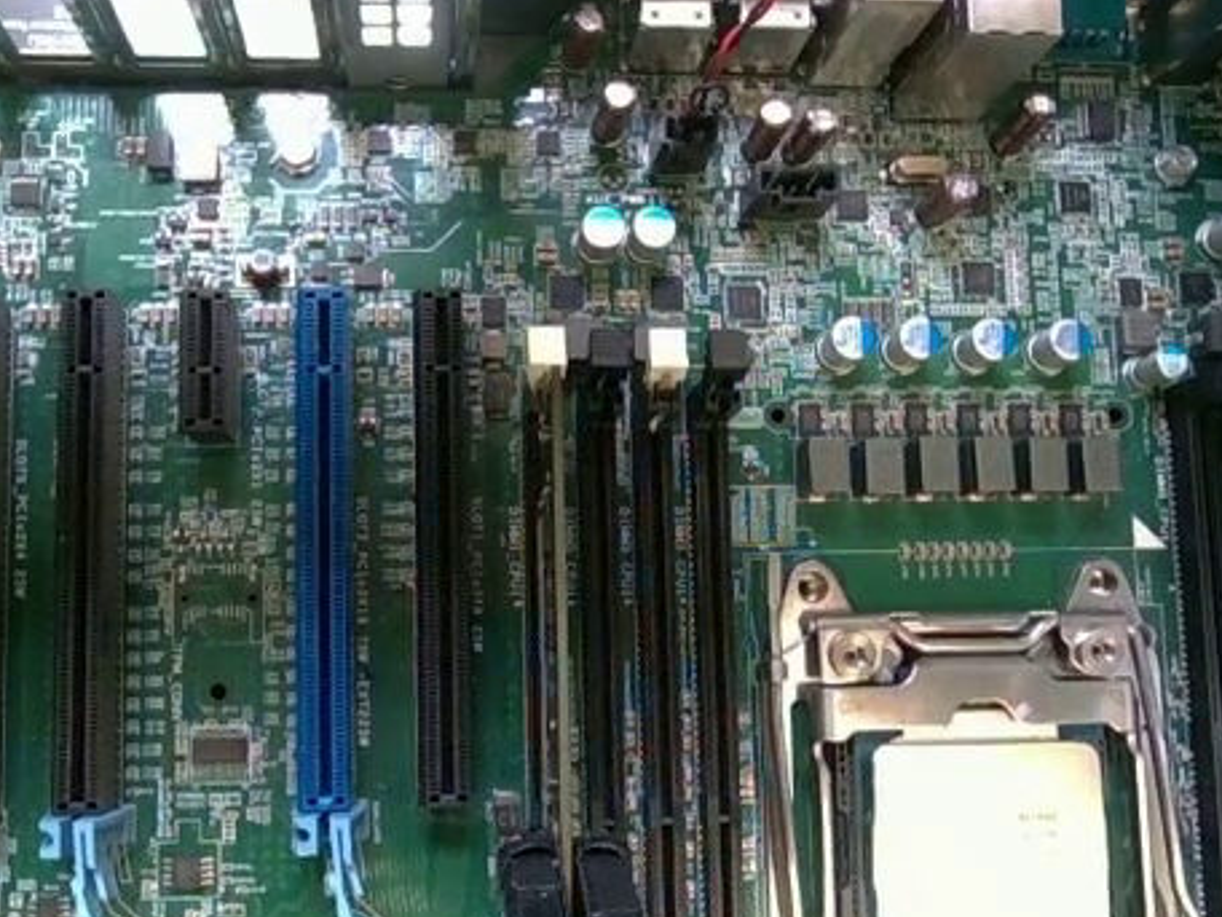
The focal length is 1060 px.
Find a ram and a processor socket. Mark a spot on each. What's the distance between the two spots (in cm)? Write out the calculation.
Ram: pixel (561, 701), depth ≈ 18.4 cm
Processor socket: pixel (976, 821), depth ≈ 18.4 cm
Gap in the image plane ≈ 7.6 cm
Depth gap = 18.4 − 18.4 = 0.0 cm
Straight-line distance = √(gap in the image plane² + depth gap²) = √(7.6² + 0.0²) = 7.6 cm
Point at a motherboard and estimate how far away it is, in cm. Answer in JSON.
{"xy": [242, 626], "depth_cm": 18.8}
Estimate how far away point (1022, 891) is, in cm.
18.4
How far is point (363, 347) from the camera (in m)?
0.19
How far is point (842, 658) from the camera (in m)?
0.19
